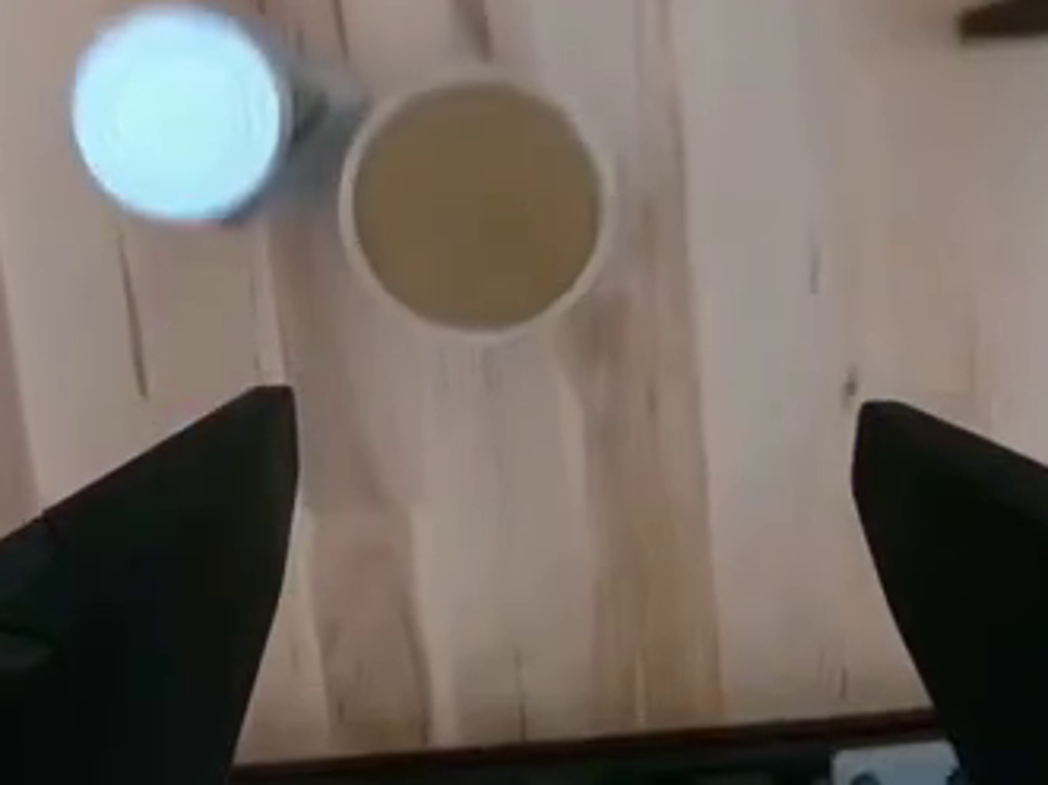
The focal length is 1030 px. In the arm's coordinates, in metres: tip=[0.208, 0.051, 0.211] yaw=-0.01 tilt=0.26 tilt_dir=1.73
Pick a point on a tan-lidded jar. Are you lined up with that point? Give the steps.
Tan-lidded jar: at (473, 200)
Where the gripper would land: (561, 297)
Error right in the picture ≈ -0.018 m
Error up in the picture ≈ 0.021 m
Picture right, in the arm's axes = (cos(yaw), sin(yaw)) = (cos(-0.01), sin(-0.01)) = (1.000, -0.010)
Picture up, in the arm's axes = (-sin(yaw), cos(yaw)) = (0.010, 1.000)
Move = error right * picture right + error up * picture up = -0.018 * (1.000, -0.010) + 0.021 * (0.010, 1.000) = (-0.018, 0.021) m
Target = tip + move = (0.208, 0.051) + (-0.018, 0.021) = (0.190, 0.072) m
Length of the move = sqrt((-0.018)^2 + 0.021^2) = 0.028 m
Lined up (within 0.02 m)? 0.028 >= 0.02, so no
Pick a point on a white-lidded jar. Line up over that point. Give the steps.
White-lidded jar: at (182, 115)
Where the gripper would land: (561, 297)
Error right in the picture ≈ -0.080 m
Error up in the picture ≈ 0.038 m
Picture right, in the arm's axes = (cos(yaw), sin(yaw)) = (cos(-0.01), sin(-0.01)) = (1.000, -0.010)
Picture up, in the arm's axes = (-sin(yaw), cos(yaw)) = (0.010, 1.000)
Move = error right * picture right + error up * picture up = -0.080 * (1.000, -0.010) + 0.038 * (0.010, 1.000) = (-0.080, 0.039) m
Target = tip + move = (0.208, 0.051) + (-0.080, 0.039) = (0.128, 0.090) m
Length of the move = sqrt((-0.080)^2 + 0.039^2) = 0.089 m
Lined up before moving (within 0.02 m)? 0.089 >= 0.02, so no
